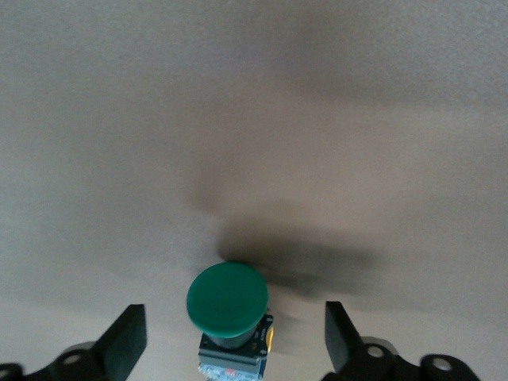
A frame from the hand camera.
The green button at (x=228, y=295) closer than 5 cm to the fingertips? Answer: yes
